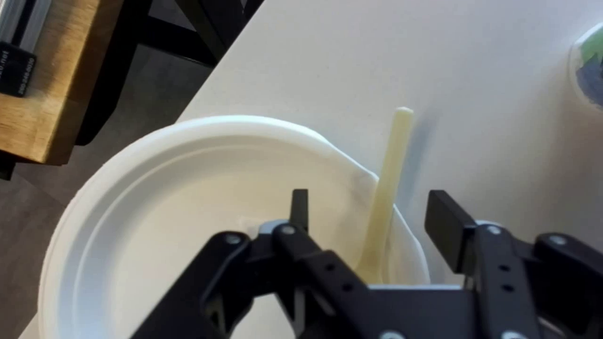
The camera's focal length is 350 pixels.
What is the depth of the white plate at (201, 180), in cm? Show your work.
Actual span: about 19.0 cm
Opposite edges: (44, 264), (360, 165)
Span in the image = sqrt((360 - 44)^2 + (264 - 165)^2) = 331 px
Depth = focal length * actual span / span in the image = 350 * 19.0 / 331 = 20.1 cm
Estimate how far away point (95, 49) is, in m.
0.307
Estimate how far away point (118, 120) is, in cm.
110.3
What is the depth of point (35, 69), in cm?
29.1
